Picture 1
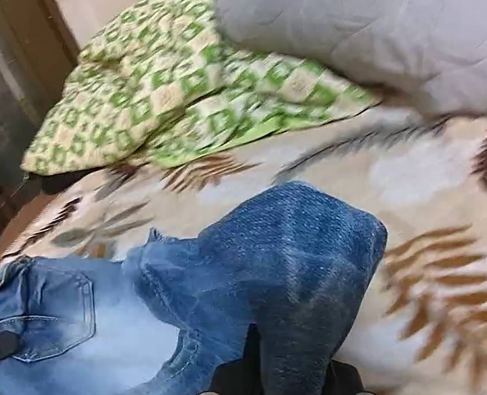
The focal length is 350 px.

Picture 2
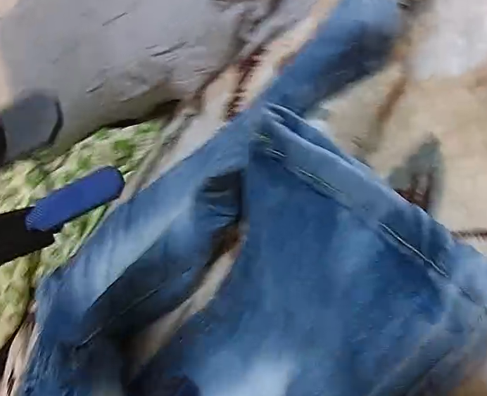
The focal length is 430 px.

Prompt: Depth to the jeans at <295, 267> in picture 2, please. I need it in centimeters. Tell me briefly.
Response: I'd estimate 20.6cm.

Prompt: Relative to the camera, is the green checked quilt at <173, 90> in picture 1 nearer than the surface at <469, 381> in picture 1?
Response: no

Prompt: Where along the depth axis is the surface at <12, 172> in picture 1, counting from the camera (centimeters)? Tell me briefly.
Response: Around 98.3cm.

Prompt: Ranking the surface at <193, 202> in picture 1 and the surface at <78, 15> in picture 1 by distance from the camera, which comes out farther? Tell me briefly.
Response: I think the surface at <78, 15> in picture 1.

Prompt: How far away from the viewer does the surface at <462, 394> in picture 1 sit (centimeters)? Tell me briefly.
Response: That's 14.9cm.

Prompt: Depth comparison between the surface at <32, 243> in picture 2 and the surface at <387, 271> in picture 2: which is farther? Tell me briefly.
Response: The surface at <32, 243> in picture 2 is deeper.

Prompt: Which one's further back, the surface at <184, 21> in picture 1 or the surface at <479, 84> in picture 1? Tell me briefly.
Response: My answer is the surface at <184, 21> in picture 1.

